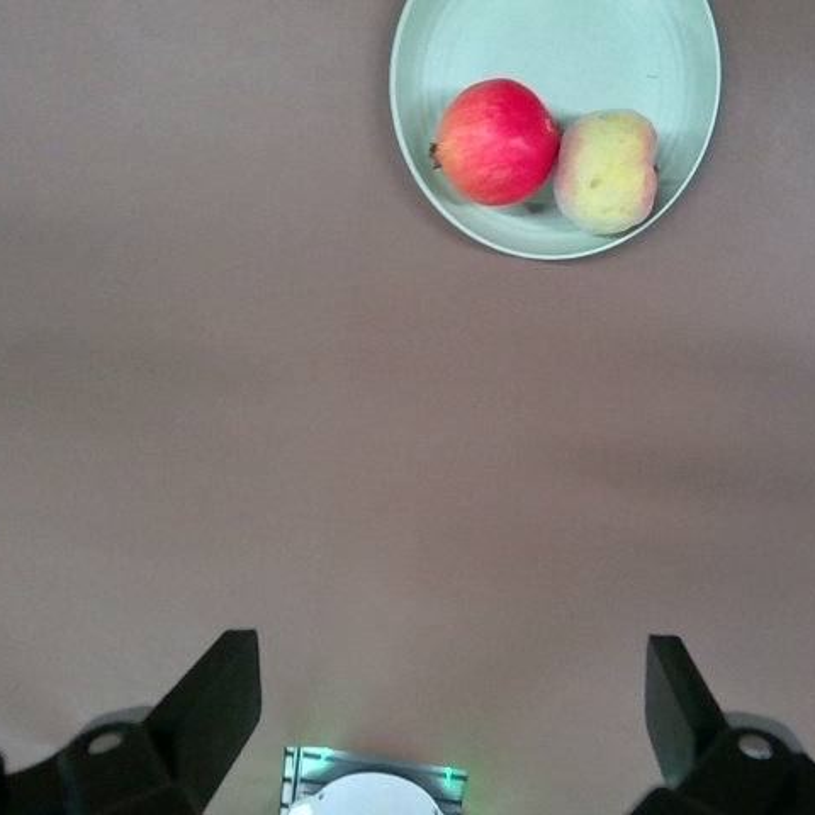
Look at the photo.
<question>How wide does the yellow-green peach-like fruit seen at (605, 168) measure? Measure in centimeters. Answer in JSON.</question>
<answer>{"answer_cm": 6.6}</answer>
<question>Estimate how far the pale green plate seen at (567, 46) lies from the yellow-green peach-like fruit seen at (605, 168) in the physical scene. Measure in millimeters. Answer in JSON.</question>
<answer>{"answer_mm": 112}</answer>
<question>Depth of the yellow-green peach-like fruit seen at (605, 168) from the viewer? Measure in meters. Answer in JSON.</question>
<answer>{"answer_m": 0.422}</answer>
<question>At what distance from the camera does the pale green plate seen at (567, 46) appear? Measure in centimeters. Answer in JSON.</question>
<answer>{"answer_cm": 46.3}</answer>
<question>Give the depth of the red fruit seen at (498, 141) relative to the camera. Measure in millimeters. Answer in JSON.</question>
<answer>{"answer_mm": 417}</answer>
